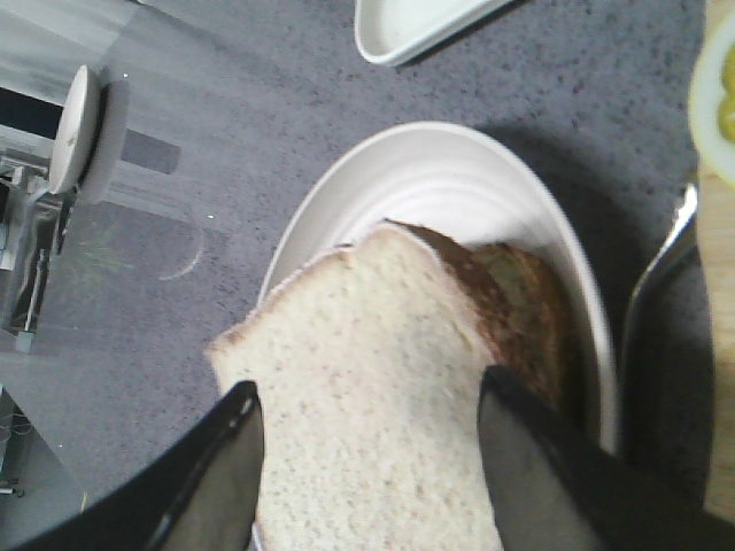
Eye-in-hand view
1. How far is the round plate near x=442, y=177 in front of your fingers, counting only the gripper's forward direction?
109 mm
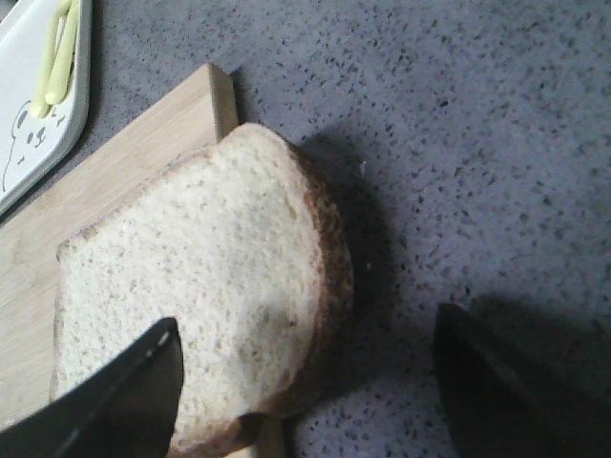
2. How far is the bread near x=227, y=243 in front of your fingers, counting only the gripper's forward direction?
43 mm
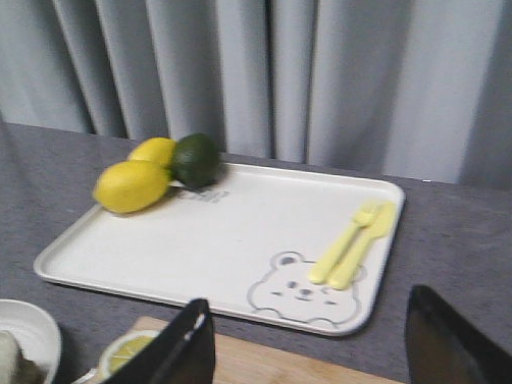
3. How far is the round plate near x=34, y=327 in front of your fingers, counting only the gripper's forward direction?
293 mm
